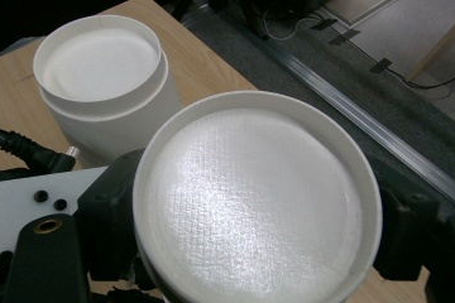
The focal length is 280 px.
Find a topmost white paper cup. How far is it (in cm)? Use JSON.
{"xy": [257, 203], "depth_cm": 7.5}
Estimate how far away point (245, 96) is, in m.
0.085
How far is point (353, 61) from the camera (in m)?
1.412
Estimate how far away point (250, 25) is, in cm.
145.4
